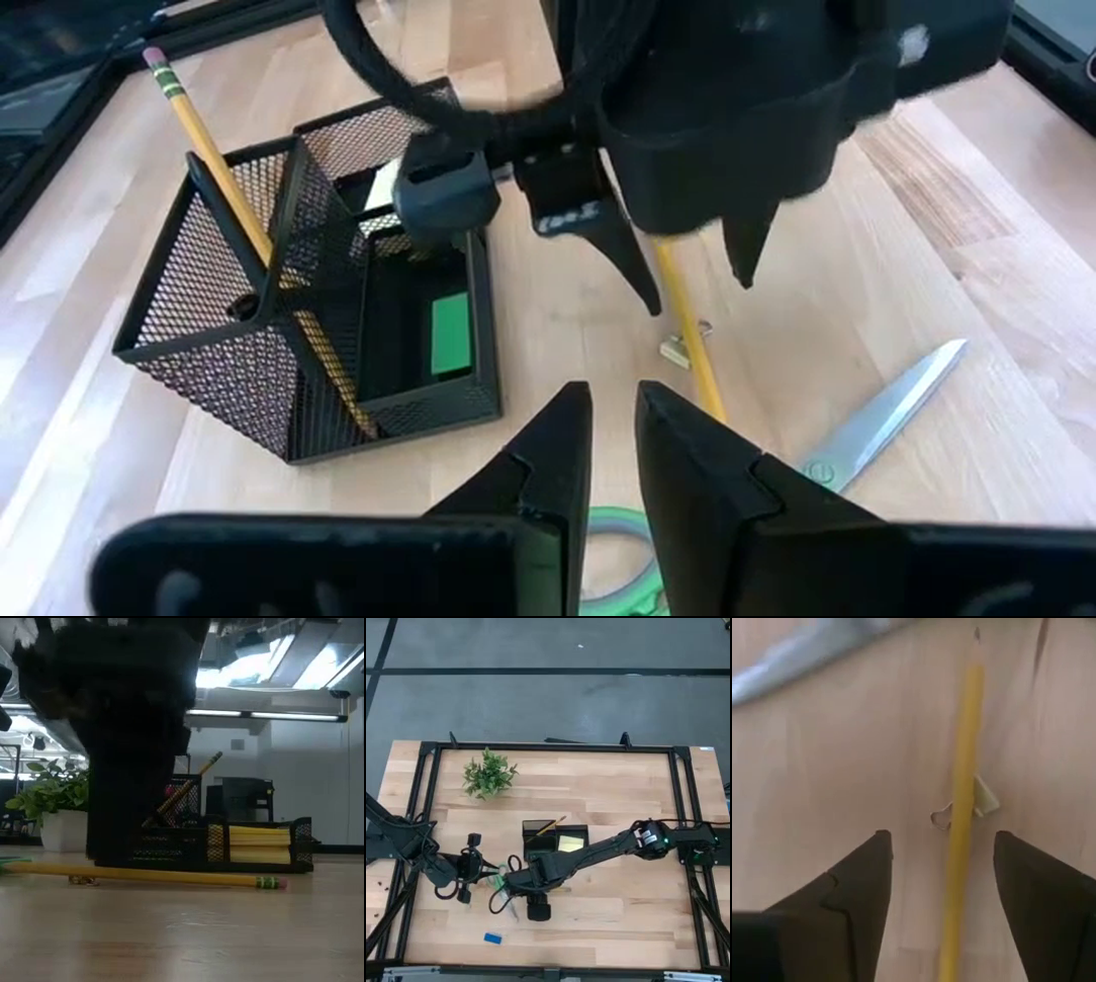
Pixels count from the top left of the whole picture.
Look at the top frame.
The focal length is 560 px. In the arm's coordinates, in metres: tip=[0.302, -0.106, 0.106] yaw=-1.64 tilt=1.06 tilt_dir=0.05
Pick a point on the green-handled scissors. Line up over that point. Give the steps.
Green-handled scissors: pixel (882, 419)
Going straight down, the gripper lands at: (650, 571)
Gap right in the image ≈ 0.091 m
Gap up in the image ≈ 0.045 m
Image right, in the arm's axes = (cos(yaw), sin(yaw)) = (cos(-1.64), sin(-1.64)) = (-0.069, -0.998)
Image up, in the arm's axes = (-sin(yaw), cos(yaw)) = (0.998, -0.069)
Move = gap right × image right + gap up × image up = 0.091 × (-0.069, -0.998) + 0.045 × (0.998, -0.069) = (0.039, -0.094) m
Goal = tip + move = (0.302, -0.106) + (0.039, -0.094) = (0.341, -0.200) m
Distance to move = √(0.039² + (-0.094)²) = 0.102 m
Lined up before the move (within 0.02 m)? 0.102 ≥ 0.02, so no
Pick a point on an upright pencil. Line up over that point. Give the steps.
Upright pencil: pixel (208, 156)
Going straight down, the gripper lands at: (650, 571)
Gap right in the image ≈ -0.157 m
Gap up in the image ≈ 0.139 m
Image right, in the arm's axes = (cos(yaw), sin(yaw)) = (cos(-1.64), sin(-1.64)) = (-0.069, -0.998)
Image up, in the arm's axes = (-sin(yaw), cos(yaw)) = (0.998, -0.069)
Move = gap right × image right + gap up × image up = -0.157 × (-0.069, -0.998) + 0.139 × (0.998, -0.069) = (0.150, 0.147) m
Goal = tip + move = (0.302, -0.106) + (0.150, 0.147) = (0.452, 0.041) m
Distance to move = √(0.150² + 0.147²) = 0.210 m
Lined up before the move (within 0.02 m)? 0.210 ≥ 0.02, so no
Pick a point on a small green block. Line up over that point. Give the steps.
Small green block: pixel (449, 334)
Going straight down, the gripper lands at: (650, 571)
Gap right in the image ≈ -0.083 m
Gap up in the image ≈ 0.108 m
Image right, in the arm's axes = (cos(yaw), sin(yaw)) = (cos(-1.64), sin(-1.64)) = (-0.069, -0.998)
Image up, in the arm's axes = (-sin(yaw), cos(yaw)) = (0.998, -0.069)
Move = gap right × image right + gap up × image up = -0.083 × (-0.069, -0.998) + 0.108 × (0.998, -0.069) = (0.114, 0.075) m
Goal = tip + move = (0.302, -0.106) + (0.114, 0.075) = (0.416, -0.031) m
Distance to move = √(0.114² + 0.075²) = 0.136 m
Lined up before the move (within 0.02 m)? 0.136 ≥ 0.02, so no
